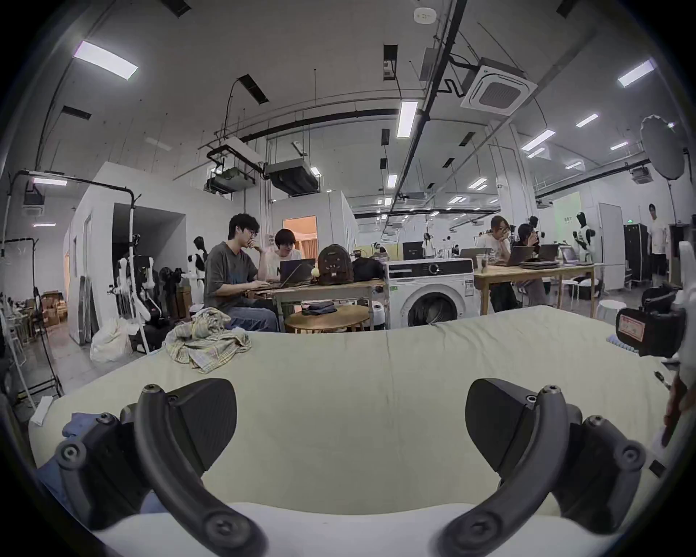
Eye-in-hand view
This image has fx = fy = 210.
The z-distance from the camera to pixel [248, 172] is 5.06m.
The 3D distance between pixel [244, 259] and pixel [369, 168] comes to 7.25m.
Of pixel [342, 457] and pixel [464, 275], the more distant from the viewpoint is pixel [464, 275].
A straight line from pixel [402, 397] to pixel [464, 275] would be 1.06m long.
